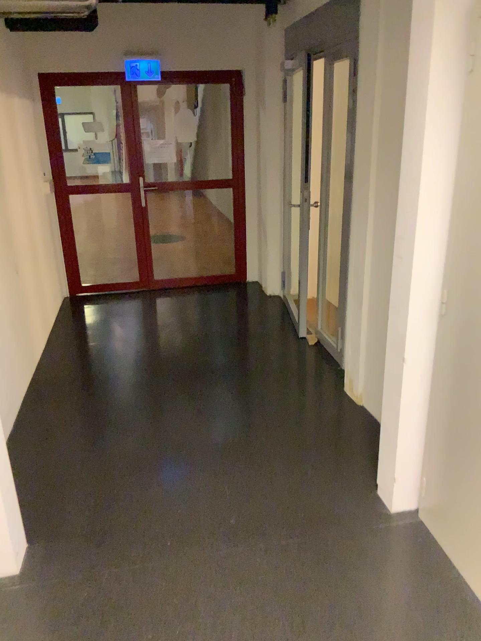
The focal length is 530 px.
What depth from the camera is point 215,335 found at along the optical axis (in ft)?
14.1

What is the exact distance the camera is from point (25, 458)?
108 inches

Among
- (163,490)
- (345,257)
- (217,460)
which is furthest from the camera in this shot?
(345,257)

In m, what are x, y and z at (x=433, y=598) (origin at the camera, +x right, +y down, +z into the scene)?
(0.67, 0.99, 1.85)

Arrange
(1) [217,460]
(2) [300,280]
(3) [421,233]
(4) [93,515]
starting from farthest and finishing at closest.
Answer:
1. (2) [300,280]
2. (1) [217,460]
3. (4) [93,515]
4. (3) [421,233]

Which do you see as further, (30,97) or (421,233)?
(30,97)

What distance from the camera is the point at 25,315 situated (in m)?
3.56

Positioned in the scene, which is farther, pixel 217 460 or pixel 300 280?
pixel 300 280

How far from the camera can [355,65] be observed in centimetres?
288

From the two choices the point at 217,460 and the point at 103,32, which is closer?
the point at 217,460

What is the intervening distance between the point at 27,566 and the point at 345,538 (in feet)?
4.07

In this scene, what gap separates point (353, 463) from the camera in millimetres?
2617

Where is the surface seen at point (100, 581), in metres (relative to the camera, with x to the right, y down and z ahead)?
(-0.51, 0.99, 1.97)

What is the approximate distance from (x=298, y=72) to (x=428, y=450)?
10.2 feet

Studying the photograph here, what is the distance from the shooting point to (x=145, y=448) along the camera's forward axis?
9.21 ft

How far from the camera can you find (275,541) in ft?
6.97

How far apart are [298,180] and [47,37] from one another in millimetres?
2143

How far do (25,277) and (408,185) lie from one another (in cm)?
272

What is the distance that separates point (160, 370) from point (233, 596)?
2023mm

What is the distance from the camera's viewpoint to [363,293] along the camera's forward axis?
2986mm

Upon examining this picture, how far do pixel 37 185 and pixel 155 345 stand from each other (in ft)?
4.92

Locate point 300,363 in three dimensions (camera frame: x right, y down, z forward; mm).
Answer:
(435, 353, 3793)

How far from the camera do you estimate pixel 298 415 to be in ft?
10.2
